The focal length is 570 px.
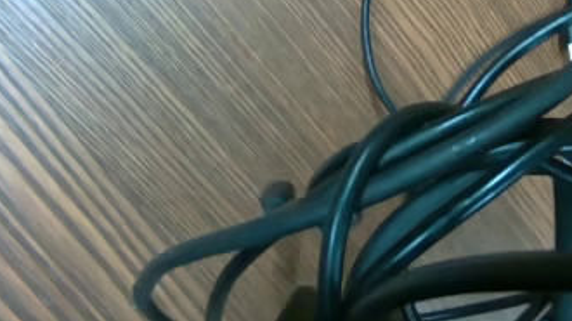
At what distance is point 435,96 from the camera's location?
239 mm

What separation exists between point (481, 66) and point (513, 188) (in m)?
0.06

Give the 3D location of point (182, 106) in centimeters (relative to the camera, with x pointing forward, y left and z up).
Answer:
(22.0, 3.9, 2.1)

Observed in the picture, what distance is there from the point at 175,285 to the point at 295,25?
11.2 cm

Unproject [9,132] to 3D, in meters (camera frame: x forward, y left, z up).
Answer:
(0.210, 0.097, 0.010)

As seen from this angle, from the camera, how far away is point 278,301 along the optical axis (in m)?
0.23

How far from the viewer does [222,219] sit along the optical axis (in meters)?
0.23

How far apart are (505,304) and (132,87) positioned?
0.600 feet

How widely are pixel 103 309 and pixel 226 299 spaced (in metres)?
0.04

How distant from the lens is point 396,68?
0.769 feet

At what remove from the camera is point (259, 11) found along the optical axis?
0.22m

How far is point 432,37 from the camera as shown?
0.24 m

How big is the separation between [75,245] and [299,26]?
118 millimetres

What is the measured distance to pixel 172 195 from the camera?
0.725 feet

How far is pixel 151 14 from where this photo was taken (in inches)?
8.49

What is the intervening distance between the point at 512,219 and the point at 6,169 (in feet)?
0.68

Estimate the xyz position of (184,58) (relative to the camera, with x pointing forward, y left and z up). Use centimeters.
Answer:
(21.9, 3.8, 4.0)

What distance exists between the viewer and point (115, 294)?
8.63 inches
